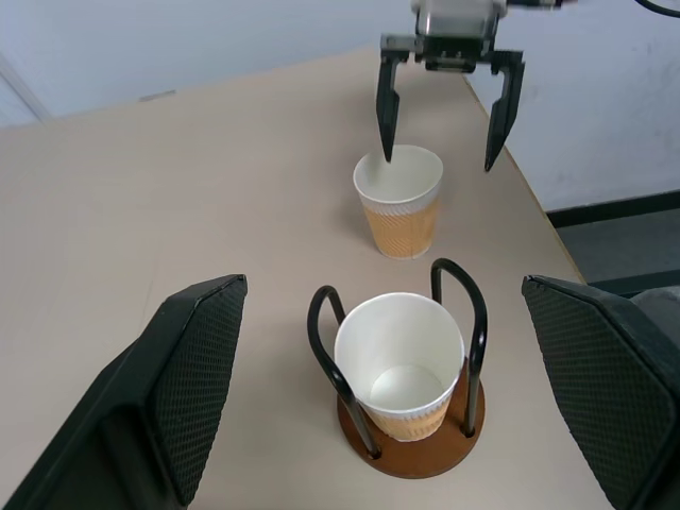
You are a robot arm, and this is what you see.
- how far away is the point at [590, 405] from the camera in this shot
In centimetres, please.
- The z-distance from the camera to the point at [590, 405] is 7.7 cm.
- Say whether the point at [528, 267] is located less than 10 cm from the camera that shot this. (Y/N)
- N
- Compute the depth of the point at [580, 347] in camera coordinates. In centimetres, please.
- The point at [580, 347] has a depth from the camera of 7.9 cm.
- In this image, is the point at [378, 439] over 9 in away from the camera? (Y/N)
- Y
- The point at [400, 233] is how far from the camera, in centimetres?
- From the lens, the point at [400, 233] is about 34.8 cm away.
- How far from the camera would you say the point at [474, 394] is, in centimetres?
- Along the camera's viewing axis, the point at [474, 394] is 22.7 cm out.
